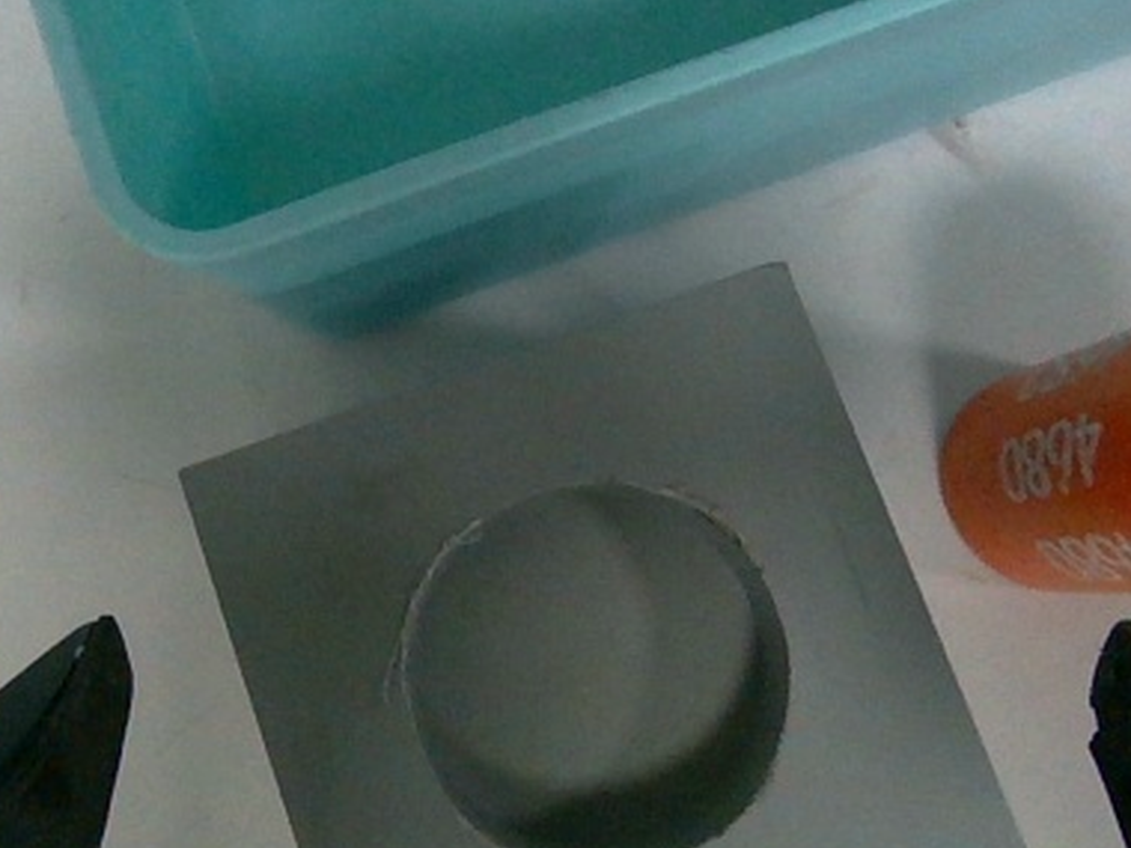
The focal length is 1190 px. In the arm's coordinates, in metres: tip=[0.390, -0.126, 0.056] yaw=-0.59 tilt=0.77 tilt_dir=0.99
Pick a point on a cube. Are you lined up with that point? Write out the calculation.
Cube: pixel (599, 682)
Spot straight below the gripper: (533, 655)
Gap right in the image ≈ 0.009 m
Gap up in the image ≈ -0.003 m
Image right, in the arm's axes = (cos(yaw), sin(yaw)) = (cos(-0.59), sin(-0.59)) = (0.831, -0.556)
Image up, in the arm's axes = (-sin(yaw), cos(yaw)) = (0.556, 0.831)
Move = gap right × image right + gap up × image up = 0.009 × (0.831, -0.556) + (-0.003) × (0.556, 0.831) = (0.006, -0.007) m
New position = tip + move = (0.390, -0.126) + (0.006, -0.007) = (0.396, -0.133) m
Distance to move = √(0.006² + (-0.007)²) = 0.009 m
Lined up (within 0.02 m)? 0.009 < 0.02, so yes
